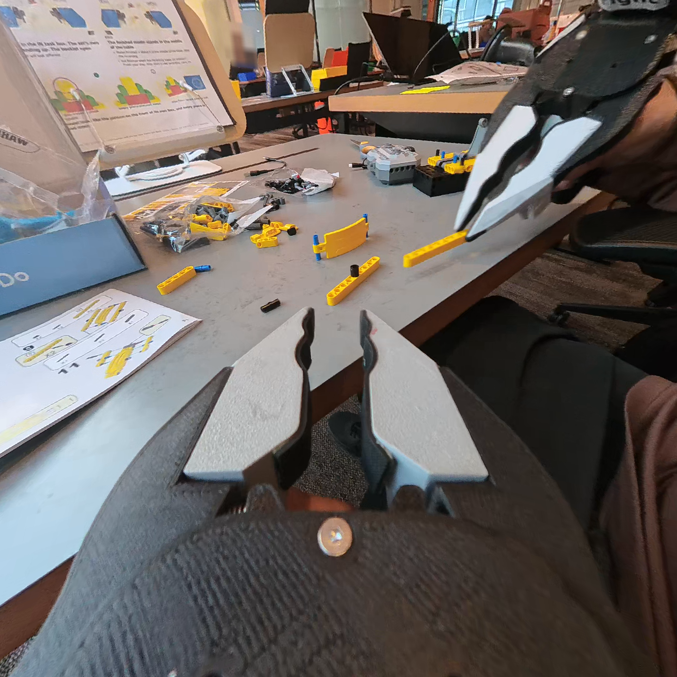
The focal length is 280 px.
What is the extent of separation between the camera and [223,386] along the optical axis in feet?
0.28

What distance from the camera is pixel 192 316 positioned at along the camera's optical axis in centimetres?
22.2

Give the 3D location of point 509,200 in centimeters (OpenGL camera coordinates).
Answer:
(13.0, 10.5, -21.6)

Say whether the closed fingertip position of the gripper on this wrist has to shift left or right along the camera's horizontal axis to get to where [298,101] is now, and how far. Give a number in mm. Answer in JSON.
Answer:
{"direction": "left", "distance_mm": 239}

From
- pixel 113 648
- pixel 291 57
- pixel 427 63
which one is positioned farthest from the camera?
pixel 291 57

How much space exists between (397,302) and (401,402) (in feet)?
0.48

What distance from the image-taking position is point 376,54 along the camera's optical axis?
15.921ft

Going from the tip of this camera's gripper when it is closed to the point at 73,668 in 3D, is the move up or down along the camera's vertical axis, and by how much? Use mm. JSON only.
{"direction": "down", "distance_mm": 58}

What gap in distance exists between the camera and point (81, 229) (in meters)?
0.25

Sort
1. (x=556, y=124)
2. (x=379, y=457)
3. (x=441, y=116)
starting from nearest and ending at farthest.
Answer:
(x=379, y=457) < (x=556, y=124) < (x=441, y=116)

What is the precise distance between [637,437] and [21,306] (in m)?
0.50

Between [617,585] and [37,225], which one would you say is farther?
[37,225]

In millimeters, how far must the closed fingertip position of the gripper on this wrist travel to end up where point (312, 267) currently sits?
132

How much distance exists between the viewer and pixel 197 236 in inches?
12.81

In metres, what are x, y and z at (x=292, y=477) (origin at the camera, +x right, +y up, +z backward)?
(-0.012, -0.037, -0.075)

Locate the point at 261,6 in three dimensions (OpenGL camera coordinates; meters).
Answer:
(-1.331, 5.737, -4.908)

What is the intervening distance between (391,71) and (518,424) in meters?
1.00

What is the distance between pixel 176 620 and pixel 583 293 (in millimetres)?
1633

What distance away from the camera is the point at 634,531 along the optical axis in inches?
5.87

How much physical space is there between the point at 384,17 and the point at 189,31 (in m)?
0.64

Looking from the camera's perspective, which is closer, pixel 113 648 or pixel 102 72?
pixel 113 648

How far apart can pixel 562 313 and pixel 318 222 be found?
3.801ft

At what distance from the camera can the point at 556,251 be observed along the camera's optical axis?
151.3 cm

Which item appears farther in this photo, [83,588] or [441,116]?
[441,116]

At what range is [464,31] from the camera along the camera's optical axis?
11.634 ft

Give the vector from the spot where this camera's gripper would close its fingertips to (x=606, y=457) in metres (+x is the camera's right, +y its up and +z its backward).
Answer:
(0.182, -0.096, -0.040)

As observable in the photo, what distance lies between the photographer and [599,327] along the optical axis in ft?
3.57
